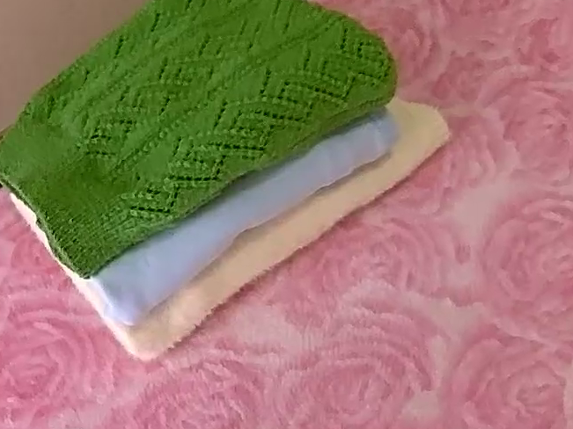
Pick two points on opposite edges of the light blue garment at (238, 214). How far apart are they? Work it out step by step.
Real size ≈ 26.1 cm
Endpoints: (98, 309), (388, 113)
Size in pixels = √((388 - 98)² + (309 - 113)²) = 350 px
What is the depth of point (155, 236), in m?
0.441
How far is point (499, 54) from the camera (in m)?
0.608
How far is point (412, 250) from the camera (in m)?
0.521
